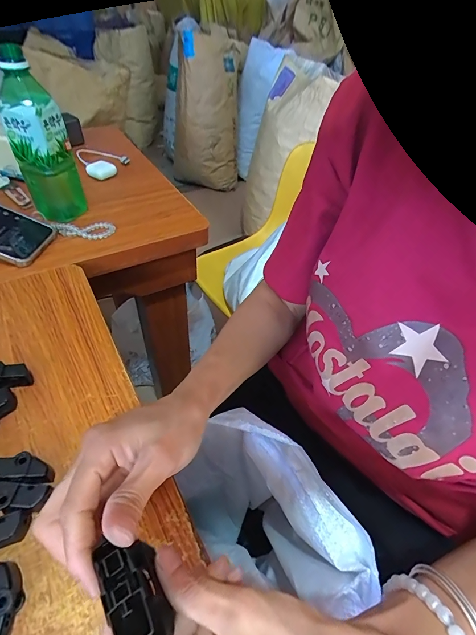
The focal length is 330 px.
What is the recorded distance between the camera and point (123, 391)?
311 millimetres

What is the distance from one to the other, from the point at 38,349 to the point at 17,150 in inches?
10.13

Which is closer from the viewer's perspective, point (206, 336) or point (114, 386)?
point (114, 386)

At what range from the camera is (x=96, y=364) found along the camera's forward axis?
327 mm

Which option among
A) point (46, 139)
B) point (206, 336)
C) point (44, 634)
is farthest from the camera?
point (206, 336)

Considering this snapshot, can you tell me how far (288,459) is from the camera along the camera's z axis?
31.8 centimetres

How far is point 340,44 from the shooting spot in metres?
1.762

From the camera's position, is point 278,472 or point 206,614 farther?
point 278,472

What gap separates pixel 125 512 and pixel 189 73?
1.658m

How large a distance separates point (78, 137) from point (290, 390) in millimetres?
648

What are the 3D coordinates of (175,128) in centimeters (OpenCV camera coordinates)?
(-31.3, -93.8, 163.3)

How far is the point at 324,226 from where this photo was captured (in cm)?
27.3

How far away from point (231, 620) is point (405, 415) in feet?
0.539

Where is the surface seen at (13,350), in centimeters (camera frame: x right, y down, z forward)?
(-22.7, 3.4, 33.2)

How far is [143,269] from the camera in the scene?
504 mm

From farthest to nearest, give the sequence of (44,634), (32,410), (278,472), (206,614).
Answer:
(278,472), (32,410), (44,634), (206,614)

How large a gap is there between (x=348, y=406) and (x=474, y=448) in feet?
0.297

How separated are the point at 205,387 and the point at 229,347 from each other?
2.11 inches

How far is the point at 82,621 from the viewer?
0.665 feet

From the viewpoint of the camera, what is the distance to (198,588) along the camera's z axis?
0.164 meters

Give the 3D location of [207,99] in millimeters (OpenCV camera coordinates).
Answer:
(-135, -965, 1456)

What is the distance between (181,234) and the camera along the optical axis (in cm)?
49.0
